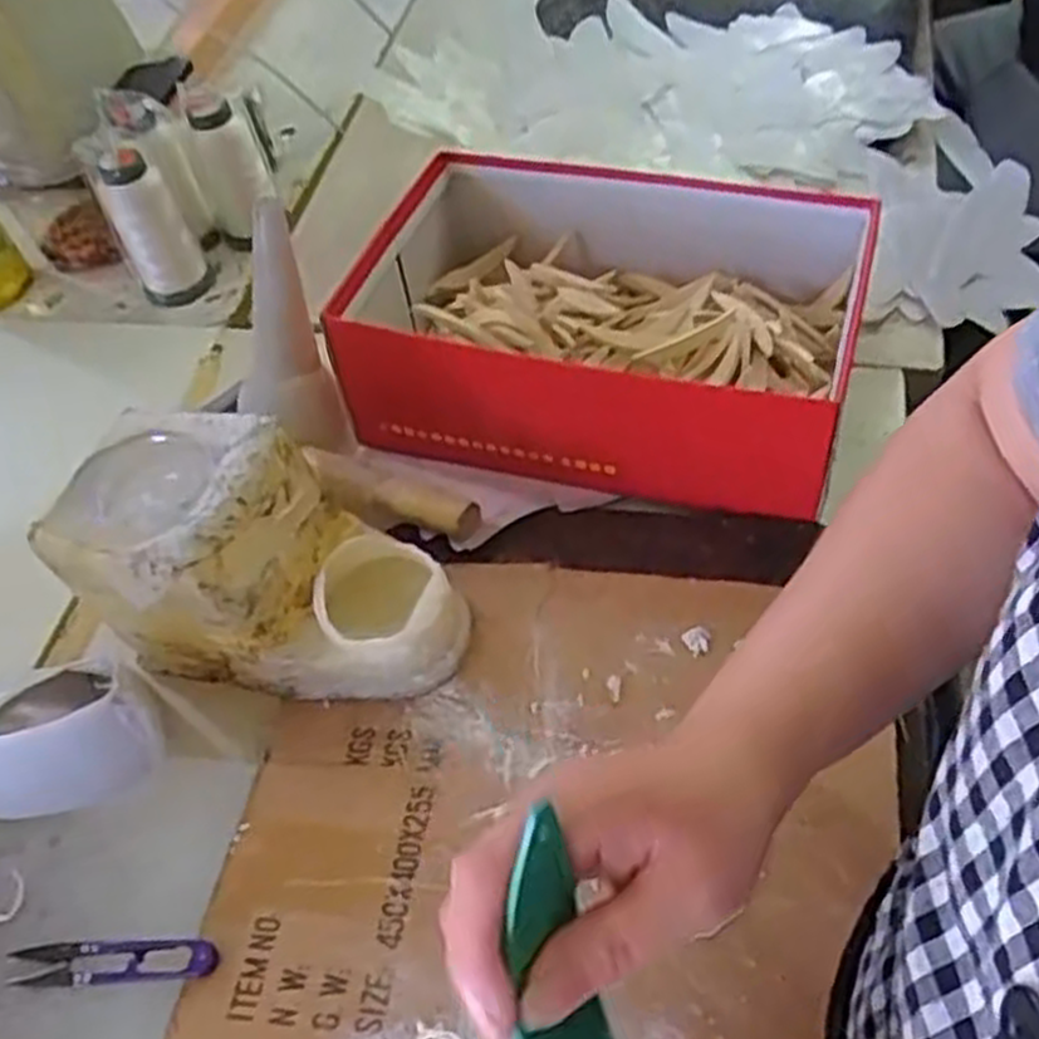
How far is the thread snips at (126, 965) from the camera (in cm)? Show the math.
Opposite edges: (12, 963), (220, 954)
Physical size ≈ 10.1 cm
Size in the image = sqrt((220 - 12)^2 + (963 - 954)^2) = 208 px
Focal length ≈ 1000 px
Distance from the camera = focal length * physical size / size in the image = 1000 * 10.1 / 208 = 48.6 cm
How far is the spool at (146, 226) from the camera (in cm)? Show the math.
Opposite edges: (105, 149), (191, 302)
Physical size ≈ 14.1 cm
Size in the image = sqrt((191 - 105)^2 + (302 - 149)^2) = 176 px
Distance from the camera = focal length * physical size / size in the image = 1000 * 14.1 / 176 = 80.1 cm
